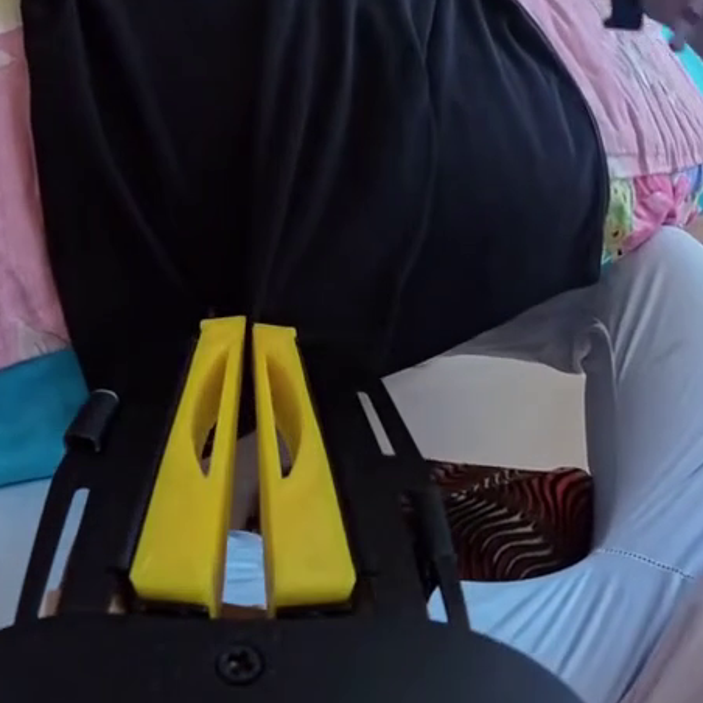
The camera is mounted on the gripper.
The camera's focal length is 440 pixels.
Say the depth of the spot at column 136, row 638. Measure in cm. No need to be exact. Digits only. 5
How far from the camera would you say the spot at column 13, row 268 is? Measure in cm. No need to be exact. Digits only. 16
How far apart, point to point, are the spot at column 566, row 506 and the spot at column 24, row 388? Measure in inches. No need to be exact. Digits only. 18
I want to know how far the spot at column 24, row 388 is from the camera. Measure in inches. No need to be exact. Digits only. 7
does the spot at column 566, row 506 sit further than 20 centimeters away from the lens yes
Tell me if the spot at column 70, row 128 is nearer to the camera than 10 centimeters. no
